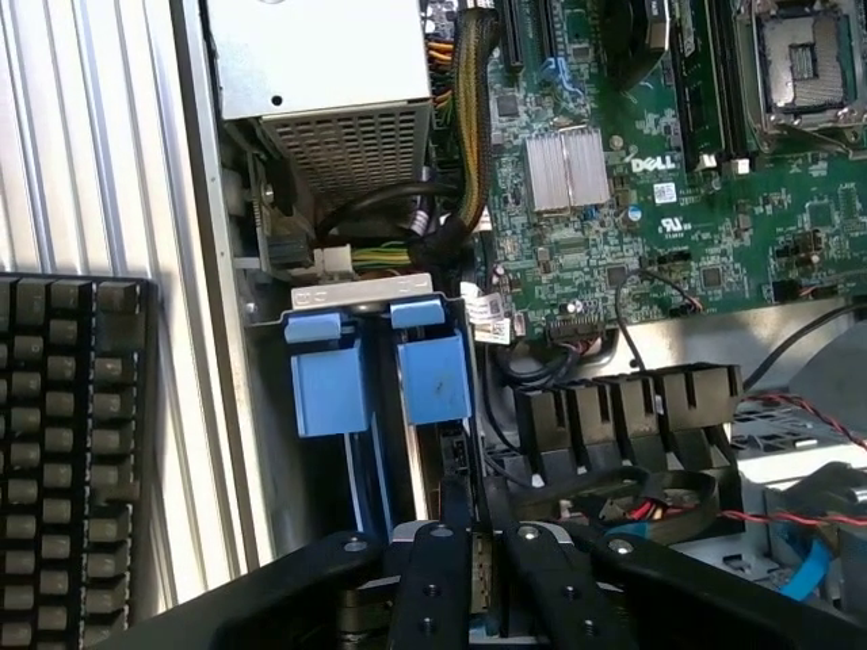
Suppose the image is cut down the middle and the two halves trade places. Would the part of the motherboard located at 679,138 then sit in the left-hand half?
Yes
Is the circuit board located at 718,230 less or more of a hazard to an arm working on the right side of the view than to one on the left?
More
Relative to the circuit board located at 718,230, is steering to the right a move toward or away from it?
Toward
